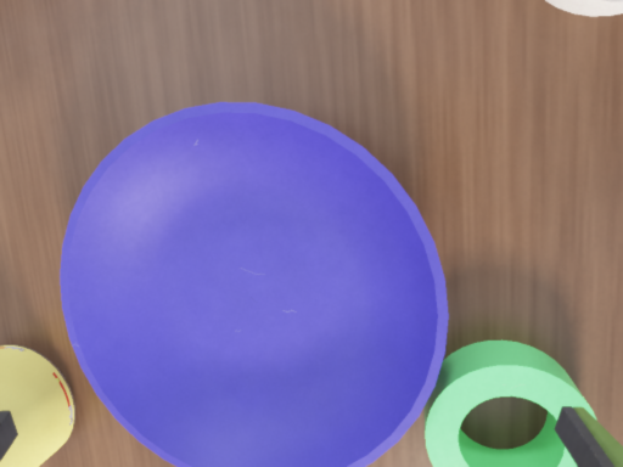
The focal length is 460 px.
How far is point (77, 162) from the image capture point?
183 millimetres

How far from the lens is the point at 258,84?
0.16m

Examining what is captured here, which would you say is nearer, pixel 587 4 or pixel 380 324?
pixel 587 4

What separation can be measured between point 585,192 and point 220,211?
12.3 centimetres

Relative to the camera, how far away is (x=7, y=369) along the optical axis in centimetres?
18.4

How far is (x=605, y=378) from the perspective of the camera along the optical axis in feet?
0.52

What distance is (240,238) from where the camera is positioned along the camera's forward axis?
170 millimetres

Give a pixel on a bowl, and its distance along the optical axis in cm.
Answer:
(253, 292), 17.3 cm

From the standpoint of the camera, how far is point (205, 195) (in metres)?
0.17

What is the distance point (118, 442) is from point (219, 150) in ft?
0.46

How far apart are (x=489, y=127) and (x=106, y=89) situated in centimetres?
13.8

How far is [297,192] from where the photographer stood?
0.16 meters

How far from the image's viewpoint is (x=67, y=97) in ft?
0.58

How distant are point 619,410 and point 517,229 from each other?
72 mm

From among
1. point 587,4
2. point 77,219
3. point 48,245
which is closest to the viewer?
point 587,4

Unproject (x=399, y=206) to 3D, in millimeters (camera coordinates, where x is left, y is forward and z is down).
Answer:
(-26, 136, -8)

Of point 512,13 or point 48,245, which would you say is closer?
point 512,13

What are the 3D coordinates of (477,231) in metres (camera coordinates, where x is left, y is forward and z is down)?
(-0.056, 0.157, -0.001)
